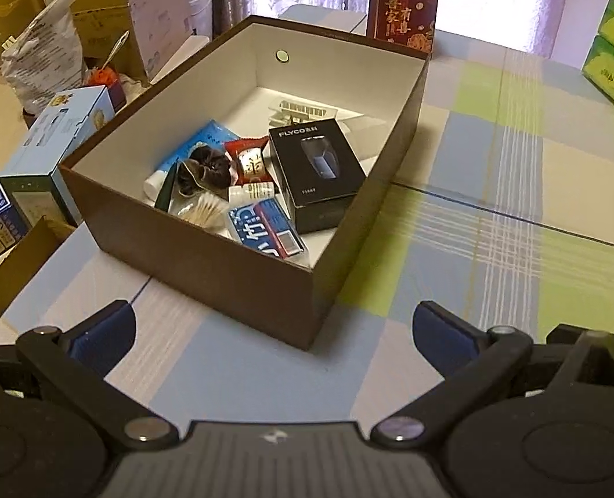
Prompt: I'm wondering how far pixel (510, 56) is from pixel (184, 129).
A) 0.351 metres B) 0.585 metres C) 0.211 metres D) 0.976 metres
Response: B) 0.585 metres

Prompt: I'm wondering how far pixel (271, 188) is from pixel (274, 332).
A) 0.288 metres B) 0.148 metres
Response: B) 0.148 metres

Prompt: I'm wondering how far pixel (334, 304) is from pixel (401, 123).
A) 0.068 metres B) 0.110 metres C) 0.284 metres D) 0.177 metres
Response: D) 0.177 metres

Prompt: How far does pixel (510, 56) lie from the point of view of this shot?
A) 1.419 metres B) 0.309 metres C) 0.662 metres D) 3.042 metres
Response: C) 0.662 metres

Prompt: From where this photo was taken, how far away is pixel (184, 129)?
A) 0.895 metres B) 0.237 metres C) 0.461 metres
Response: C) 0.461 metres

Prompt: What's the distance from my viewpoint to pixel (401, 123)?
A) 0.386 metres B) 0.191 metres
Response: A) 0.386 metres

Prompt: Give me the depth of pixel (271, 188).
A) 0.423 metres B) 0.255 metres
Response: A) 0.423 metres

